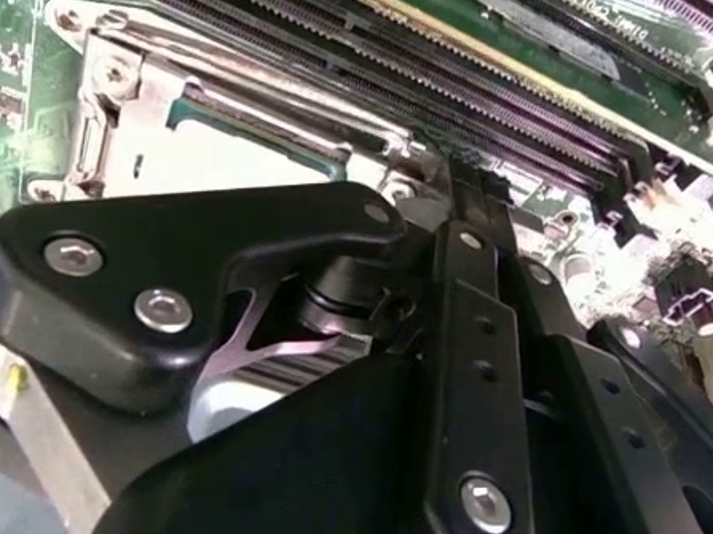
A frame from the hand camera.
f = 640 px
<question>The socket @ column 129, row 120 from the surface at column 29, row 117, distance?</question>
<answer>3.0 cm</answer>
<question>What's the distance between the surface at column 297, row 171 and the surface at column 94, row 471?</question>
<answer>9.5 cm</answer>
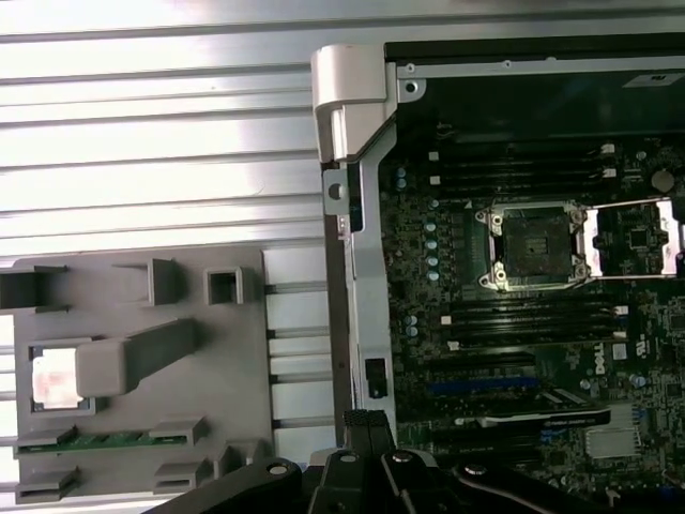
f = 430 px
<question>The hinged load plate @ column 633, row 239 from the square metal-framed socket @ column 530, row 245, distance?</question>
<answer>9.3 cm</answer>
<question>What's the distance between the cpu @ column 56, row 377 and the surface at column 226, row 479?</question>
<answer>33.1 cm</answer>
